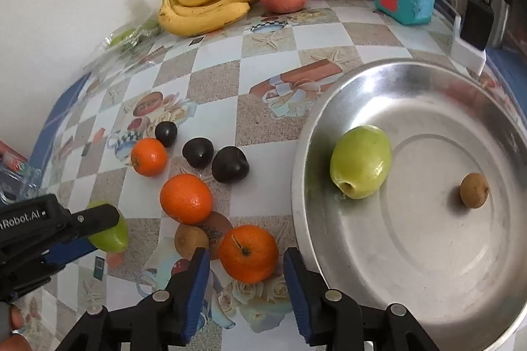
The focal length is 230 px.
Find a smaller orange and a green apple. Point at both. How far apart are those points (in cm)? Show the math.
Smaller orange: at (148, 157), depth ≈ 18.6 cm
Green apple: at (361, 166), depth ≈ 11.7 cm
Difference across the image ≈ 15.4 cm
Depth difference = 18.6 - 11.7 = 6.9 cm
Total distance = √(difference across the image² + depth difference²) = √(15.4² + 6.9²) = 16.9 cm
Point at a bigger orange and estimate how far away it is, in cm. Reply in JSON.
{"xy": [186, 198], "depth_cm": 15.1}
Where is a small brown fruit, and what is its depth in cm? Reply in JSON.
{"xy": [191, 239], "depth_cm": 15.1}
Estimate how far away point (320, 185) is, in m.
0.139
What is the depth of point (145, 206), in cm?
20.4
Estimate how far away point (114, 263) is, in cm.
19.5
